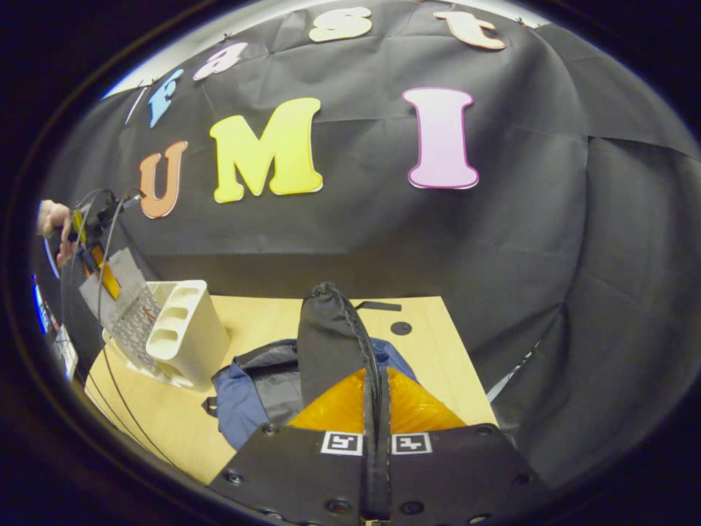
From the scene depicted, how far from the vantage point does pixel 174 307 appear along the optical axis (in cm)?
45.4

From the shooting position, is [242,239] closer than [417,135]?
No

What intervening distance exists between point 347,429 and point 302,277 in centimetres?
64.8

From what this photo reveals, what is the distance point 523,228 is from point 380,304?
0.48 meters

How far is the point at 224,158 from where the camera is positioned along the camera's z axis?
58.1 cm

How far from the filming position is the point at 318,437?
61 millimetres

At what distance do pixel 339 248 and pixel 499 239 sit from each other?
0.43 m

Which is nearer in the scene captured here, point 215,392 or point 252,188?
point 215,392

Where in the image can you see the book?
(123, 307)

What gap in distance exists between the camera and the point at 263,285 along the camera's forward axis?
2.435ft

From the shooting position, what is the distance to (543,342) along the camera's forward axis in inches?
22.74

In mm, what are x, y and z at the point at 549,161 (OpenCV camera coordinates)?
(513, -333, 425)

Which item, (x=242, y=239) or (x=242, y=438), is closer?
(x=242, y=438)

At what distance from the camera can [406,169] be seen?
52.0cm

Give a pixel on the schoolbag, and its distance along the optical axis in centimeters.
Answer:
(254,394), 36.9 centimeters

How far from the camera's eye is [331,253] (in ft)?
2.12

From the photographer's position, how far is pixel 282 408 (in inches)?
13.59

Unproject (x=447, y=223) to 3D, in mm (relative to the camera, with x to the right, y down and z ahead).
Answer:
(240, -116, 560)

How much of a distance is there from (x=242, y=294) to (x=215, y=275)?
0.13m

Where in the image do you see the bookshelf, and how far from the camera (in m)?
(185, 329), 0.386 m
